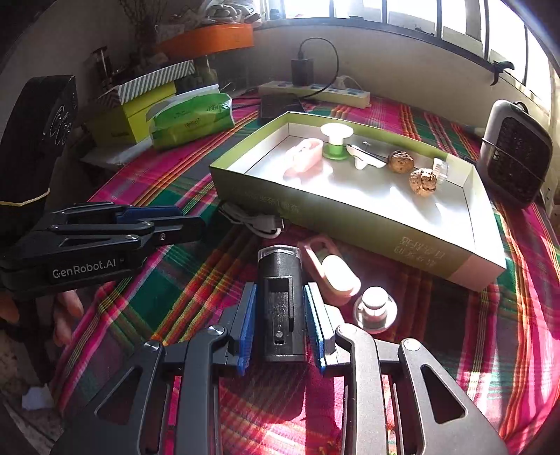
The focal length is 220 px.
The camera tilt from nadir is 41°.
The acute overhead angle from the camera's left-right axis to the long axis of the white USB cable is 26°.
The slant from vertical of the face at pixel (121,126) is 1°.
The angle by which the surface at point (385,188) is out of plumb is 89°.
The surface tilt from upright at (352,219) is 0°.
